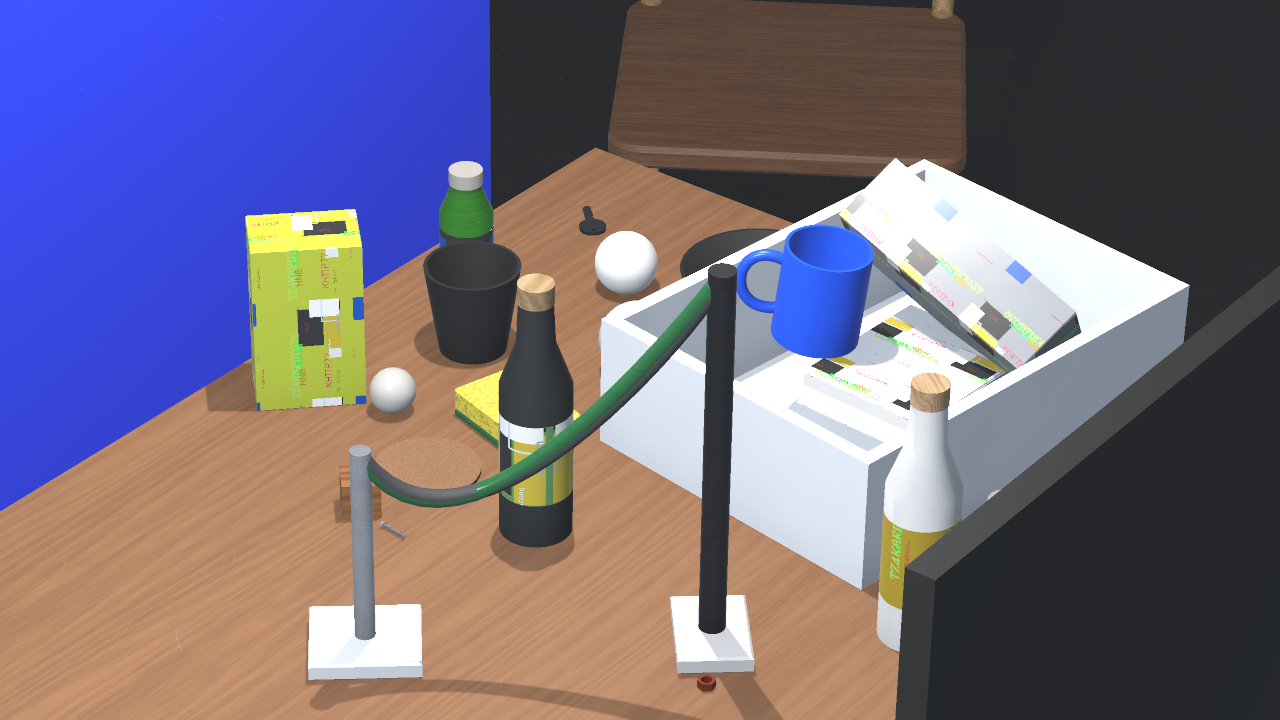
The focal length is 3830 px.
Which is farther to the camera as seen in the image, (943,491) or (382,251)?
(382,251)

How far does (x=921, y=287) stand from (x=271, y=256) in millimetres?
544

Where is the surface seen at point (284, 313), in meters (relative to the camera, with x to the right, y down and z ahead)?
(-0.299, -0.039, 3.220)

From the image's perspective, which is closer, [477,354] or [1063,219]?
[477,354]

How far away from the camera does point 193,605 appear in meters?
3.026

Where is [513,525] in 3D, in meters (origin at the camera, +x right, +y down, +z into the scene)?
(-0.102, 0.134, 3.096)

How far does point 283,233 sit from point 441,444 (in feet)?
0.725

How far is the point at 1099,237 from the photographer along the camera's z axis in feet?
17.806

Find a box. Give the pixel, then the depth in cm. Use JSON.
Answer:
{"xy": [306, 309], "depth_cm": 322.1}

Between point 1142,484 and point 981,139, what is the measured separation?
11.280 feet

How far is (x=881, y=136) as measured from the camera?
4710 mm

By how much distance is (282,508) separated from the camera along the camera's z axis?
3.143m

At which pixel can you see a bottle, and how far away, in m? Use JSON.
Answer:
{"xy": [535, 421], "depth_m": 3.036}

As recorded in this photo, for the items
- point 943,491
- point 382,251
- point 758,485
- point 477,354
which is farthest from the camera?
point 382,251

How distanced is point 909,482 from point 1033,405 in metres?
0.256

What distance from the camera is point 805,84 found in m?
4.823

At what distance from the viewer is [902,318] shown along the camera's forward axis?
10.740 ft

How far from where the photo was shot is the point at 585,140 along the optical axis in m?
5.648

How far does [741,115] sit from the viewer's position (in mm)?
4751
